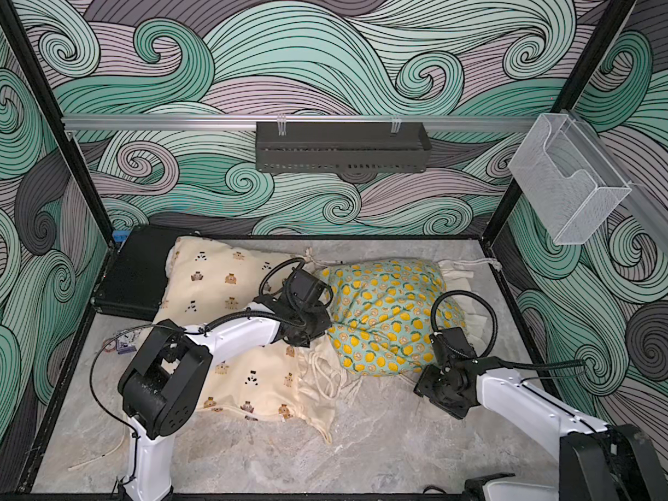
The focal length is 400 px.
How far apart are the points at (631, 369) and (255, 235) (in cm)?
96.8
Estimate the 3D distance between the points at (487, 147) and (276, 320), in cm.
78.6
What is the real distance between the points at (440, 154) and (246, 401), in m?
0.79
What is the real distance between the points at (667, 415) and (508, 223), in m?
0.62
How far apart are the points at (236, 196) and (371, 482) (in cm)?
80.8
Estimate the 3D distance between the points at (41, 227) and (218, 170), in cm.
46.4
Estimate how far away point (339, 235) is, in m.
1.28
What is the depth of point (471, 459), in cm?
82.4
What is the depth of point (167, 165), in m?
1.10
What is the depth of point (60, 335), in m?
1.01
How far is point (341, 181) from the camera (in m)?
1.14
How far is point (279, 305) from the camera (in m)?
0.70
